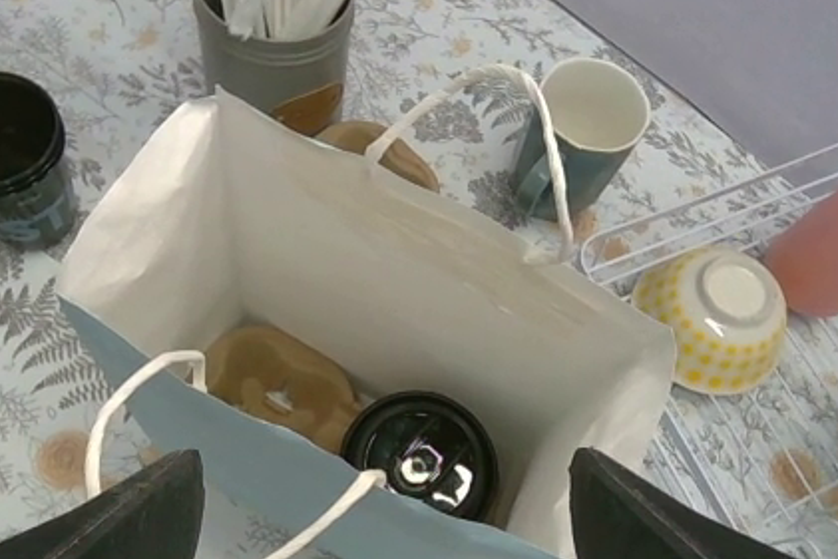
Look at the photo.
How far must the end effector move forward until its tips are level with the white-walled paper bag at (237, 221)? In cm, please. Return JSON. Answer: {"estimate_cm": 23.5}
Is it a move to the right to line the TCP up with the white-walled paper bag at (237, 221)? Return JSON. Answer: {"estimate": false}
